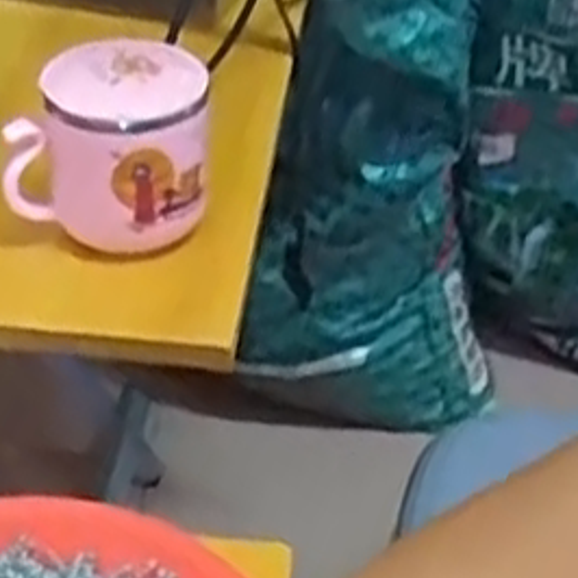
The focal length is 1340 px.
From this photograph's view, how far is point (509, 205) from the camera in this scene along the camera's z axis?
124.8 centimetres

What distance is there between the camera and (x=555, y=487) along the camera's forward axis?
1.089 feet

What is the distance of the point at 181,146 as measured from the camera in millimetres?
626

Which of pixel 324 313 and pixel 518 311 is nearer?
pixel 324 313

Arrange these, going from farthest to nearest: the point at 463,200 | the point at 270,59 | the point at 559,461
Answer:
the point at 463,200, the point at 270,59, the point at 559,461

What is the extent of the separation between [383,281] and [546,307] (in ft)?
0.677

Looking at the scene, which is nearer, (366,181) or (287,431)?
(366,181)

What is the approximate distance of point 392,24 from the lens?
99.5cm

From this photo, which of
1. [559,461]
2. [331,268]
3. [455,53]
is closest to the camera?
[559,461]

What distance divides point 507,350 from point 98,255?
0.777 metres

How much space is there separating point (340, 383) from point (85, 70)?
0.649 meters

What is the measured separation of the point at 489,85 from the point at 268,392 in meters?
0.341

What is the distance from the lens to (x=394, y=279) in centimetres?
119.5

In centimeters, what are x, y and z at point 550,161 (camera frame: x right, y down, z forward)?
(23.0, -11.2, 120.0)

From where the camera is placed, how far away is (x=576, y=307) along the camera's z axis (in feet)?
4.274

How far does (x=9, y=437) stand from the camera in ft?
3.888

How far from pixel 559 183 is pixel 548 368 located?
21.9cm

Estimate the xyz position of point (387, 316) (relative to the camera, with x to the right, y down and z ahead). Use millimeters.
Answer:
(89, 25, 1214)

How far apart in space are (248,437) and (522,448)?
45.3cm

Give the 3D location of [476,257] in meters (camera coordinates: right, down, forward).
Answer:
(0.182, -0.030, 1.315)

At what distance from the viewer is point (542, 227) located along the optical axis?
1.257 metres

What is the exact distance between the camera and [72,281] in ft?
2.136
